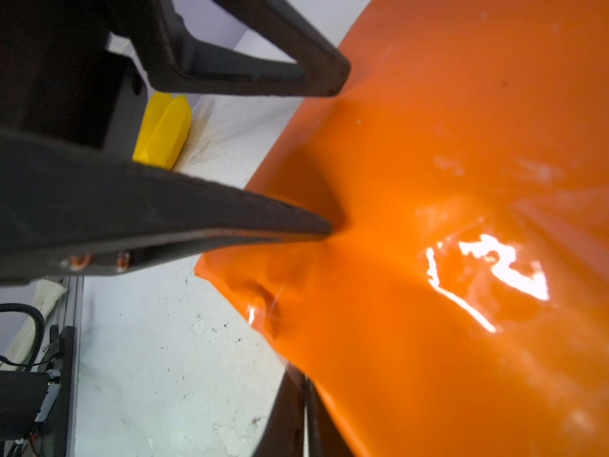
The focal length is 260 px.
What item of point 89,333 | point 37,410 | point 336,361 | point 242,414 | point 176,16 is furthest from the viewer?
point 89,333

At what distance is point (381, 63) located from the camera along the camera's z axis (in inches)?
3.54

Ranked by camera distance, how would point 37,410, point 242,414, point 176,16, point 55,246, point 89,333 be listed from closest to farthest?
point 55,246 → point 176,16 → point 242,414 → point 37,410 → point 89,333

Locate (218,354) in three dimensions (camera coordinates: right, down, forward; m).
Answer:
(-0.065, 0.088, 0.194)

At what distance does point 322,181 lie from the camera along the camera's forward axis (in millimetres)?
85

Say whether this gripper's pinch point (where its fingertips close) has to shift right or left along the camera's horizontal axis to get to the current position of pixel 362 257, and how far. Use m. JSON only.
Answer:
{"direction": "right", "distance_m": 0.017}

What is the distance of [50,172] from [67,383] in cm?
40.1

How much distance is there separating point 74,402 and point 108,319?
3.29 inches

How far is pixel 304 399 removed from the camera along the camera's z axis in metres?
0.072

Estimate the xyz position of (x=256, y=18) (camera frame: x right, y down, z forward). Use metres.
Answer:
(-0.014, -0.057, 0.073)

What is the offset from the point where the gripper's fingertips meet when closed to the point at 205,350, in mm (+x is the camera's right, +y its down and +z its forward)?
(-76, 42, 108)

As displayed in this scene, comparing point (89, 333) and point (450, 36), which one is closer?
point (450, 36)

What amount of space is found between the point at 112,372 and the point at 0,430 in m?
0.121

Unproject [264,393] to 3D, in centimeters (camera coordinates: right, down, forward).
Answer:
(-2.5, 9.4, 16.0)

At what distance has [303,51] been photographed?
0.080m

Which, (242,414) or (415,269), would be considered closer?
(415,269)

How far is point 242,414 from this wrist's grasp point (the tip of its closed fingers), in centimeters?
9.7

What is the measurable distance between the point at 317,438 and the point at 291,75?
104 mm

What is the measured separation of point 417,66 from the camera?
3.10 inches

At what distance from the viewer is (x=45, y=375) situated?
0.996 ft

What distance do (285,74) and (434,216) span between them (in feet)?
0.234

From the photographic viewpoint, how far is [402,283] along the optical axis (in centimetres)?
6.1

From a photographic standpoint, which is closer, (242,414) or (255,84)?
(255,84)

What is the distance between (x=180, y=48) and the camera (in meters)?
0.091

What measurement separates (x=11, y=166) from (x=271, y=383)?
157 millimetres

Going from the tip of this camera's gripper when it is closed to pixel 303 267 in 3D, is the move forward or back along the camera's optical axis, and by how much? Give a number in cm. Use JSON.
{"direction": "back", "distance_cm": 1.8}

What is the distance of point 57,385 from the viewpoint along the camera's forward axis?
11.95 inches
